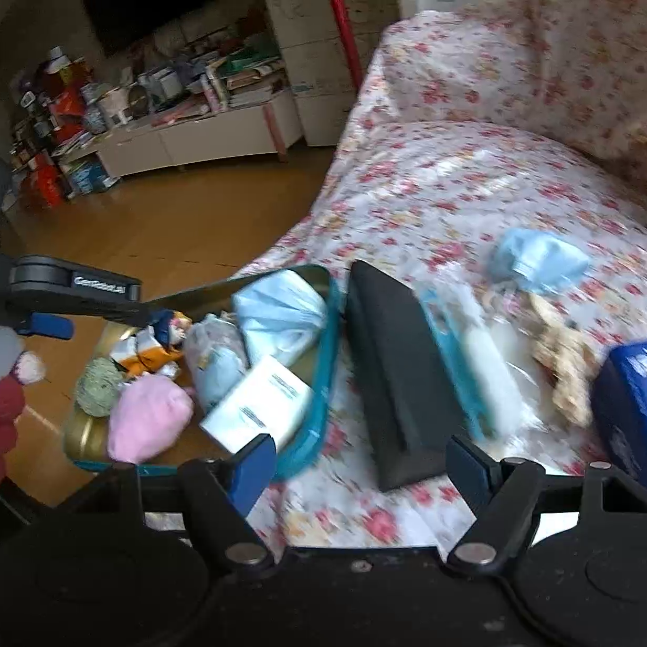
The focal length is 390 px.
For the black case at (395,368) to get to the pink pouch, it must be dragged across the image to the left.
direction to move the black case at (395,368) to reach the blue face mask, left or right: left
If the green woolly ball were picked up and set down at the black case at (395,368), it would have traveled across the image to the right.
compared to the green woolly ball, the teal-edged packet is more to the right in this shot.
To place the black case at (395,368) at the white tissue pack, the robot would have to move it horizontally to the left in the image.
